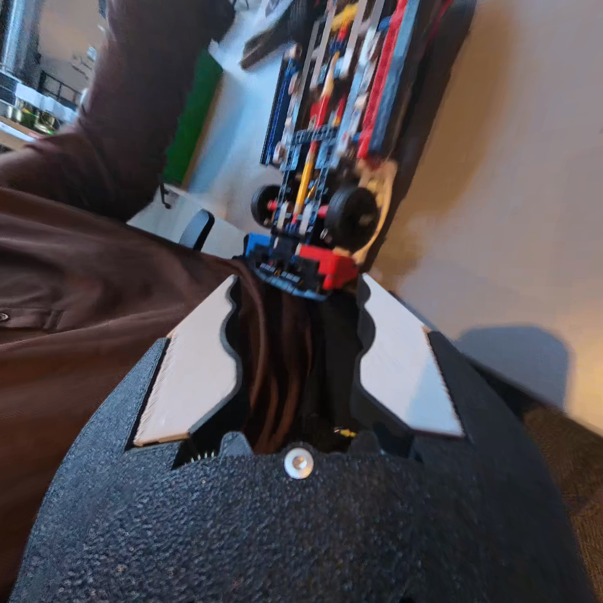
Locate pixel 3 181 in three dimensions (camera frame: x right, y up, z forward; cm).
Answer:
(-36.1, 14.6, 30.6)

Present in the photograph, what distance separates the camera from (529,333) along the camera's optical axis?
134mm

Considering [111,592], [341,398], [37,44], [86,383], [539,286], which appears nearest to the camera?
[111,592]

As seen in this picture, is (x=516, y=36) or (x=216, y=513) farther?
(x=516, y=36)

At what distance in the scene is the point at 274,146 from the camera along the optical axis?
0.760 feet

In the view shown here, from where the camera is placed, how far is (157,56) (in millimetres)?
306

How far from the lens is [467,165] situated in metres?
0.17

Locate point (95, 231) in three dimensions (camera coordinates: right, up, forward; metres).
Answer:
(-0.269, 0.091, 0.329)

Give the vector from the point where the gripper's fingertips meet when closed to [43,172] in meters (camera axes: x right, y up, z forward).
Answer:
(-0.331, 0.152, 0.172)

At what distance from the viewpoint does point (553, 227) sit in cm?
13.5

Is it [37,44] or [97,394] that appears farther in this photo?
[37,44]

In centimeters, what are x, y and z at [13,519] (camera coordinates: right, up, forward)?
(-20.1, -15.2, 17.7)

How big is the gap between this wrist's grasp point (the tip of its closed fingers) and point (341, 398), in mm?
189

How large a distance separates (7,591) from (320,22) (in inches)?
18.16

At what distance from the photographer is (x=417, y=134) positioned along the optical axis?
20.3 centimetres

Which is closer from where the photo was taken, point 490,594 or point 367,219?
point 490,594

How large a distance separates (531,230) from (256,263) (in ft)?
0.66

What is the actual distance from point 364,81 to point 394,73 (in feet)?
0.08

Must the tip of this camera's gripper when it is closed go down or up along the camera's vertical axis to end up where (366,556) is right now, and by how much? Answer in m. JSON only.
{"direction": "down", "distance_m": 0.055}

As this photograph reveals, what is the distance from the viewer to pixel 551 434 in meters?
0.55

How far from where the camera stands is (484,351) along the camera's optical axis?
14.5 centimetres

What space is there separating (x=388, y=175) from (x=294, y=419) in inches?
9.98

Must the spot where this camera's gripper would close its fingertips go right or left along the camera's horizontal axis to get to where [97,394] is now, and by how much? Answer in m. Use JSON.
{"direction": "left", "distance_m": 0.185}

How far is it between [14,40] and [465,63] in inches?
273.02

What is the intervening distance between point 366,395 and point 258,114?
0.47 meters

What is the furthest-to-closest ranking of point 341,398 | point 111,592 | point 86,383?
point 341,398 → point 86,383 → point 111,592

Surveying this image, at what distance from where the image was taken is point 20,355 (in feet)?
0.70
